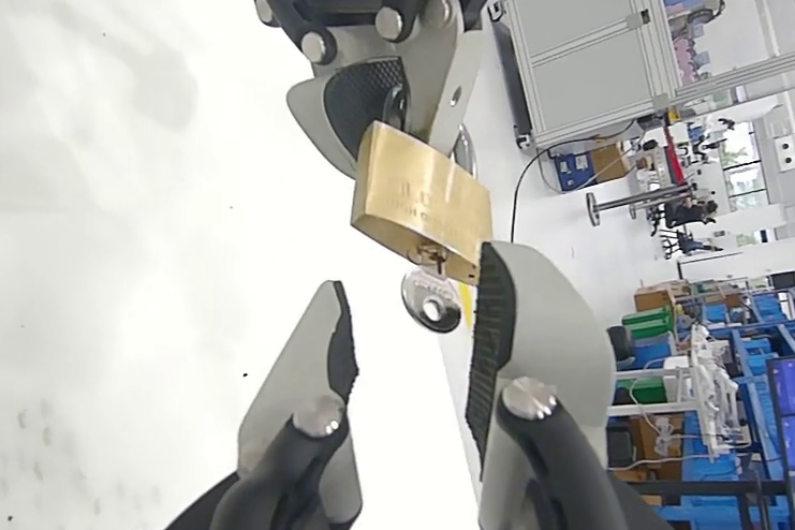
(1) The brass padlock at (420, 205) — how wide is it in reality (inches)?
Solution: Close to 1.2 inches.
(2) Distance of the brass padlock at (420, 205) from the lens (inches)?
Solution: Roughly 5.5 inches.
